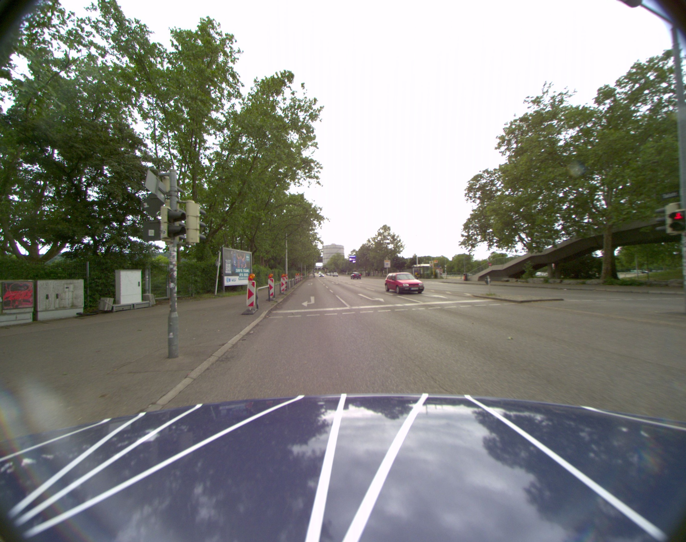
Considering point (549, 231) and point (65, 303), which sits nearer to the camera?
point (65, 303)

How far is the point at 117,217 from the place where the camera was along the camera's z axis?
11.5 m

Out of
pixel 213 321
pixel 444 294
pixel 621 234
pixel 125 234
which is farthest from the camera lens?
pixel 621 234

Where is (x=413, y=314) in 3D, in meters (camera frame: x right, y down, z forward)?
(2.70, 1.58, 9.44)

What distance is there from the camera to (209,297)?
51.6 feet

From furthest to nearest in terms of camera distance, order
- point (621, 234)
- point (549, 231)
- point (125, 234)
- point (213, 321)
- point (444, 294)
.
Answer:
point (621, 234)
point (549, 231)
point (444, 294)
point (125, 234)
point (213, 321)

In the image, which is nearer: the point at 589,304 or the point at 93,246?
the point at 589,304

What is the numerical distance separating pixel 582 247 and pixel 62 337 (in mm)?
34936

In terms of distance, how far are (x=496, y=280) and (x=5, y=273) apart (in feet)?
129

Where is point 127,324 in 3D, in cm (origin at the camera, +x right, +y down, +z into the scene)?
(-743, 174, 826)

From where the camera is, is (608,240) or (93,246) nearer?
(93,246)

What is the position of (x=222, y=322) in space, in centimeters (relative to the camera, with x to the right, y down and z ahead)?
(-432, 173, 856)

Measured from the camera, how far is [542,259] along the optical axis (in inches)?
1015

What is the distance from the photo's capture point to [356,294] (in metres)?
17.9

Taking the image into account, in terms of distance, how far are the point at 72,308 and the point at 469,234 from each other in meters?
40.8

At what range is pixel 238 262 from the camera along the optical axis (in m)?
18.7

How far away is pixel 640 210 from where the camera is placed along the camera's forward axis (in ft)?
45.1

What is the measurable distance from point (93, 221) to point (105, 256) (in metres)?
1.93

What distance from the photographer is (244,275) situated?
63.8 feet

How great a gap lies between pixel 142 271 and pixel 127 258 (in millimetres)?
1077

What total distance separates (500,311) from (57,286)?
16525 mm

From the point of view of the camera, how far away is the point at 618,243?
2101 cm

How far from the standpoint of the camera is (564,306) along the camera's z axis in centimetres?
984
